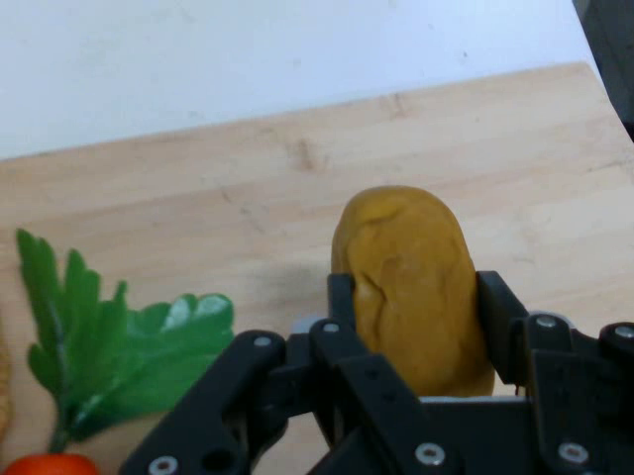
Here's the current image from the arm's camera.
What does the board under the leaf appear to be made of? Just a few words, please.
Light-coloured wood
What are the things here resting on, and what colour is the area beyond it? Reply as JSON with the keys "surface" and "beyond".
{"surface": "light wooden board", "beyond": "white"}
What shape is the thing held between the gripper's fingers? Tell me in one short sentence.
It is a lumpy, rounded oblong.
How far off is the yellow-brown potato @ x=411, y=287 from whoever took this picture?
0.178 m
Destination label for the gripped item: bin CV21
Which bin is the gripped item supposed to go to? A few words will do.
Bin CV21
